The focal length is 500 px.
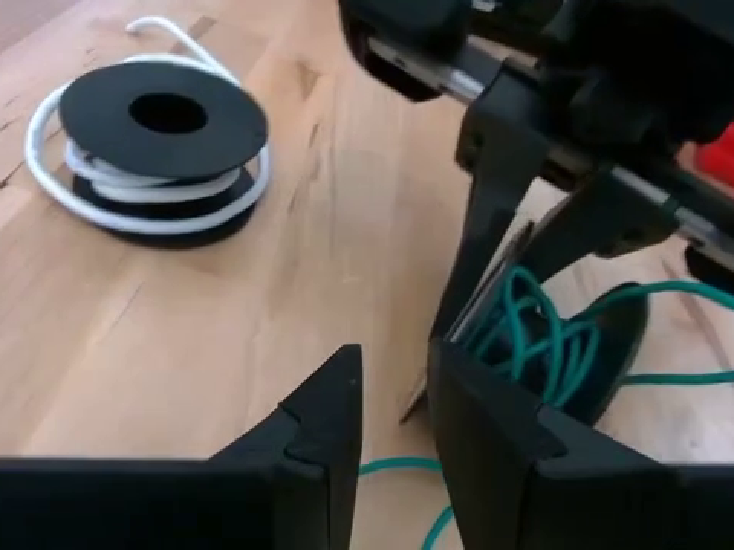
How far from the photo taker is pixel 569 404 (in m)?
0.15

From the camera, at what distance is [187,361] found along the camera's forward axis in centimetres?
14.8

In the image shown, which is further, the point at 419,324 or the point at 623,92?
the point at 419,324

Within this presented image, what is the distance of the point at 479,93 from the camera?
17.1 cm

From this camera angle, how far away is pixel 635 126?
0.15 meters

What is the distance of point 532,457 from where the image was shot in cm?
5.9

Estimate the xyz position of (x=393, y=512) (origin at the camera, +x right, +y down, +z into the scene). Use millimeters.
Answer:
(7, 66, 137)

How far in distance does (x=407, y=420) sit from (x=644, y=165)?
4.41 inches

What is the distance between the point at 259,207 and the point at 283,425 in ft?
0.48

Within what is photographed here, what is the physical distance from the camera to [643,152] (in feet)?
0.54

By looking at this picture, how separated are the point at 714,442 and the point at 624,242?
0.09 m

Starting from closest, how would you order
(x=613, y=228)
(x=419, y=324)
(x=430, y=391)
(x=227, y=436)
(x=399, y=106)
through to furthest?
(x=430, y=391) → (x=227, y=436) → (x=613, y=228) → (x=419, y=324) → (x=399, y=106)

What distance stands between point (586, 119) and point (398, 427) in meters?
0.11

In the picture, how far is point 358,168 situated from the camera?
0.787 feet

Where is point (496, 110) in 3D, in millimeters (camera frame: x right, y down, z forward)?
(41, -52, 159)

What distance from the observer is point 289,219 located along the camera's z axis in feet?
0.67

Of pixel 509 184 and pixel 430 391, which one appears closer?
pixel 430 391
